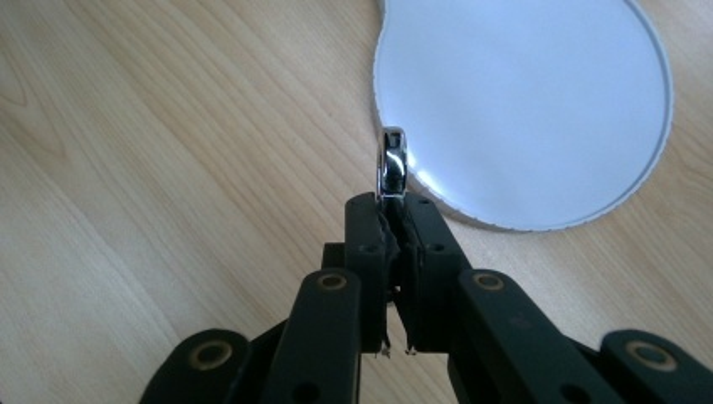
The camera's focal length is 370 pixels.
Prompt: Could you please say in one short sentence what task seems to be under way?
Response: The gripper seems to be picking up or placing a small shiny metal object.

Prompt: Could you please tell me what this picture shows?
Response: A black robotic gripper holds a small shiny metal object beside a flat, white, rounded item on a light wood-grain surface.

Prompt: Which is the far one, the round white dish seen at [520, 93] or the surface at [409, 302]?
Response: the round white dish seen at [520, 93]

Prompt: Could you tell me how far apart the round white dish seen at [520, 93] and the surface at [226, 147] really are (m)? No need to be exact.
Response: 0.17 meters

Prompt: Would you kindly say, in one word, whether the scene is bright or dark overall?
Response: Bright

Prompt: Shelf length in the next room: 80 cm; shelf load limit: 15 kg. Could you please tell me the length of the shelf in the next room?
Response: The shelf in the next room is 80 cm long.

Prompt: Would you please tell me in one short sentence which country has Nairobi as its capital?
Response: Nairobi is the capital of Kenya.

